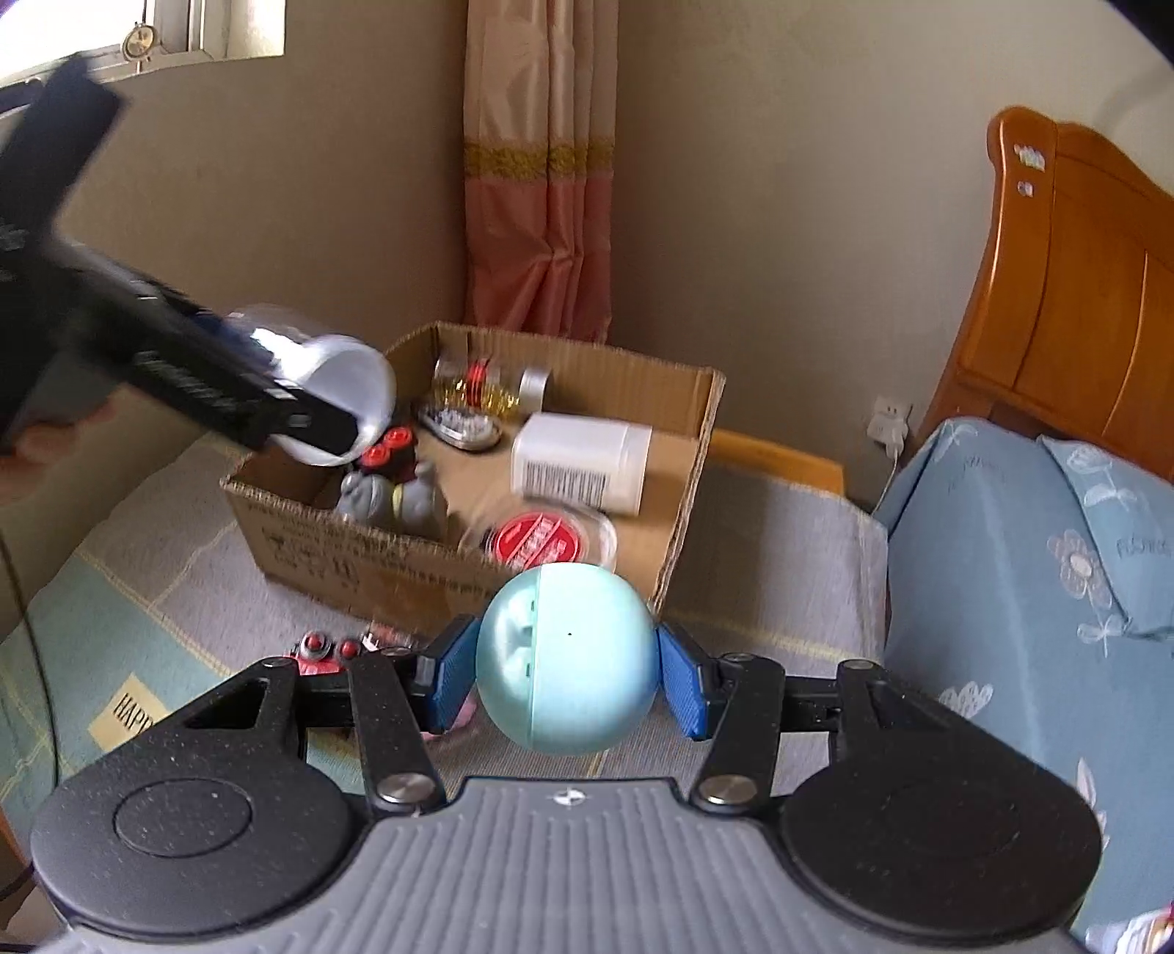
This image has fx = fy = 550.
[request] As the camera sees it, how much left or right, up or down, and forward or back does the pale blue ball at pixel 565,657 need to travel to get to the box at pixel 352,557? Use millimeters.
[reply] Left 108 millimeters, up 8 millimeters and forward 138 millimeters.
[request] From the camera's viewpoint, does the white container at pixel 579,458 sit closer or farther than the jar?
[reply] Farther.
[request] Keeping the box at pixel 352,557 where it is, which way must the red-lidded round tin at pixel 543,539 be moved to reach it, right or left?
[reply] Left.
[request] Horizontally in the image, is the pale blue ball on the left or the right of the red toy car?
[reply] Right.
[request] in this photo, which way does the white container at pixel 579,458 have to slide to end up at the jar: right or left?
[reply] Left.
